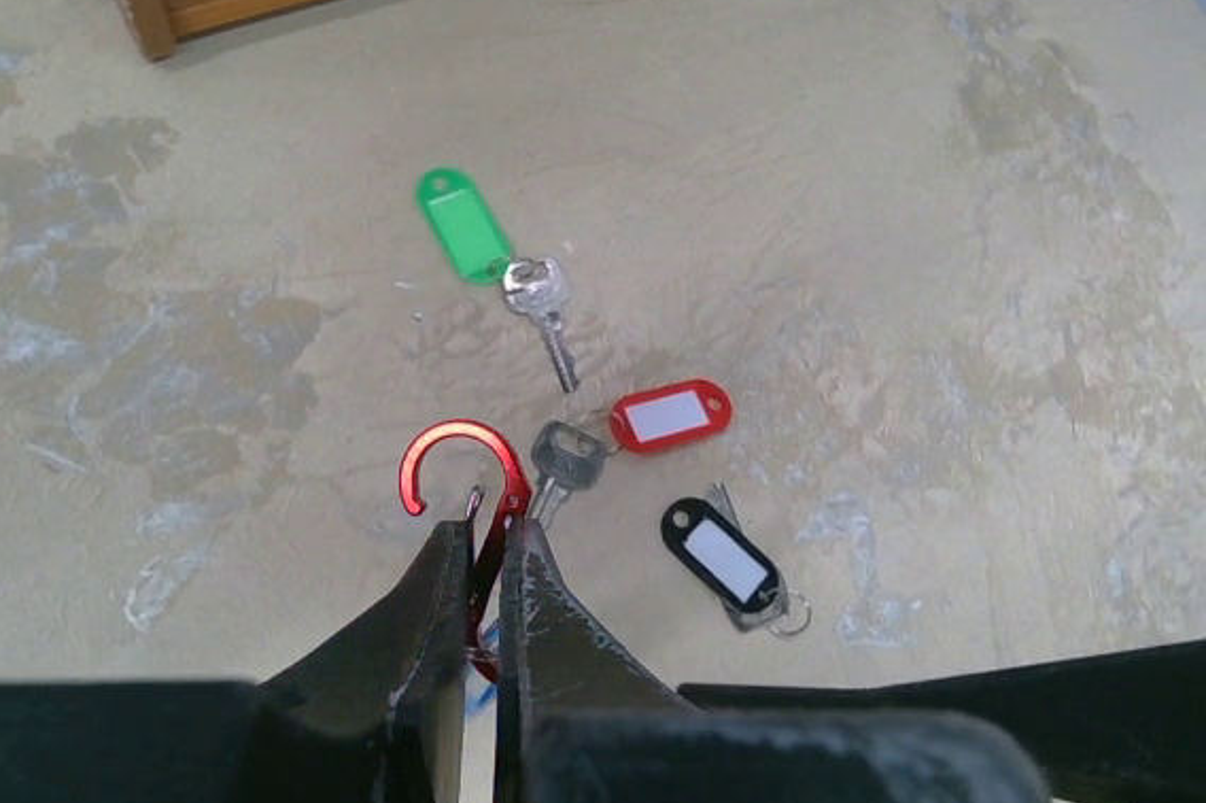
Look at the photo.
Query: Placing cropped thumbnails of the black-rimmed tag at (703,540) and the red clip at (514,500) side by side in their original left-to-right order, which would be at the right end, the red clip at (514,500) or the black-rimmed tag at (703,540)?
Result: The black-rimmed tag.
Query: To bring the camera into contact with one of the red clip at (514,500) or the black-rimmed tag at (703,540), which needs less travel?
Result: The red clip.
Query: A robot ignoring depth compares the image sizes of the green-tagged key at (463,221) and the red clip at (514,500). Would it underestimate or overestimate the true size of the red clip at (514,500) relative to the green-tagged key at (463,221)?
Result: Overestimate.
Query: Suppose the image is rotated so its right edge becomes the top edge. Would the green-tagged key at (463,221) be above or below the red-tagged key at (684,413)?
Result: Below.
